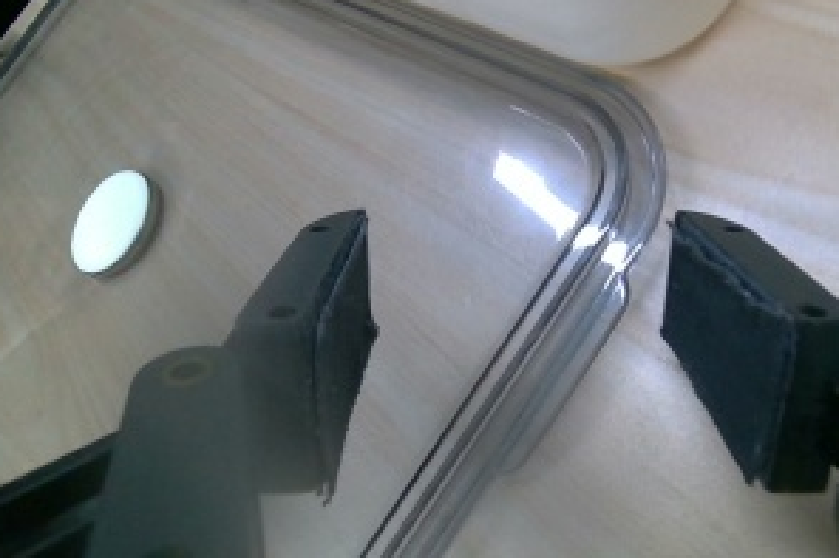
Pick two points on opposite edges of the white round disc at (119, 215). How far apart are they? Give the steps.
True size: about 3.6 cm
Edges: (74, 260), (151, 184)
Apparent size = sqrt((151 - 74)^2 + (260 - 184)^2) = 108 px
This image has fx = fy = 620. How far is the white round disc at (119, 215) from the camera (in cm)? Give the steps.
Distance = focal length * true size / apparent size = 620 * 3.6 / 108 = 20.7 cm
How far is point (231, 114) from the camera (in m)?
0.199
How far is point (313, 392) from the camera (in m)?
0.070
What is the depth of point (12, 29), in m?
0.308
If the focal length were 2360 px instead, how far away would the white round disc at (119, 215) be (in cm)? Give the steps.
Distance = focal length * true size / apparent size = 2360 * 3.6 / 108 = 78.7 cm
